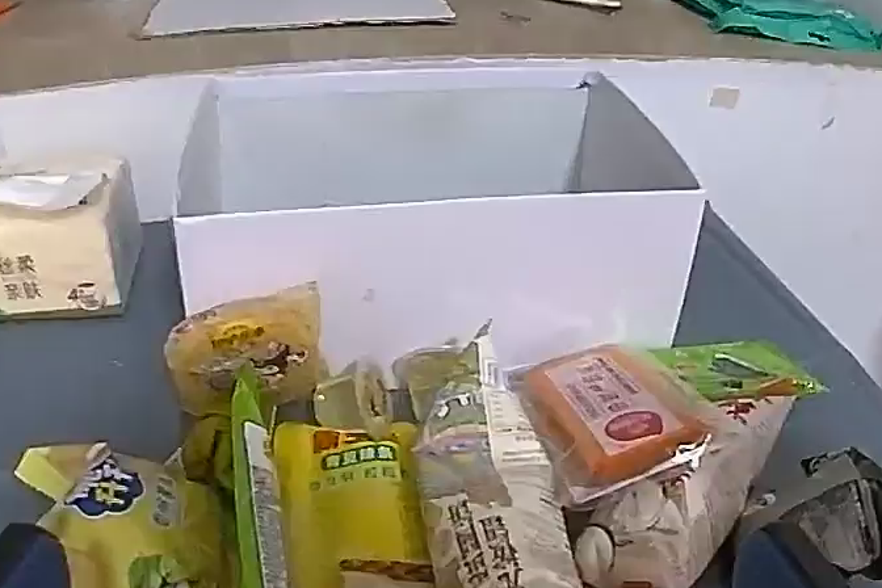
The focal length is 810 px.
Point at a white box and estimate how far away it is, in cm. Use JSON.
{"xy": [572, 171], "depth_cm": 62.3}
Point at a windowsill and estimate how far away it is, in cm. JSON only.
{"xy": [63, 34], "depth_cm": 65.3}
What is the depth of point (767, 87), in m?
0.666
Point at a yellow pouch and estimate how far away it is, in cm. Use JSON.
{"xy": [143, 532], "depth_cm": 30.1}
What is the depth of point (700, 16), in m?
0.762
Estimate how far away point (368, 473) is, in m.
0.374
